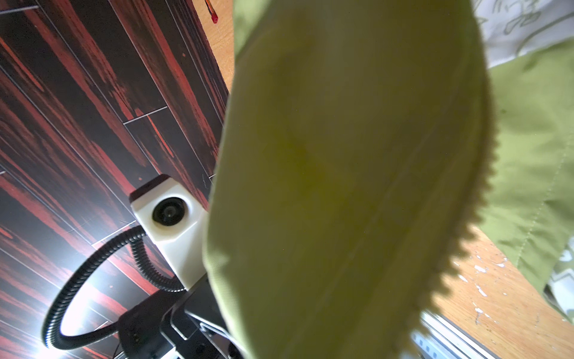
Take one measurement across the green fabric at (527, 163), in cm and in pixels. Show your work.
Actual span ≈ 12.9 cm
Edges: (527, 55), (527, 279)
Span in pixels = 279 − 55 = 224 px
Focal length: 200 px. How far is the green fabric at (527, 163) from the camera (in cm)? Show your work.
Depth = focal length × actual span ÷ span in pixels = 200 × 12.9 ÷ 224 = 11.5 cm
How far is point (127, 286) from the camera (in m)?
0.62
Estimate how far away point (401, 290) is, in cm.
7.5
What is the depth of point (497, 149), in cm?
12.8
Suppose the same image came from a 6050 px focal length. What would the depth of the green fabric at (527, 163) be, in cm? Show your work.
Depth = focal length × actual span ÷ span in pixels = 6050 × 12.9 ÷ 224 = 348.4 cm
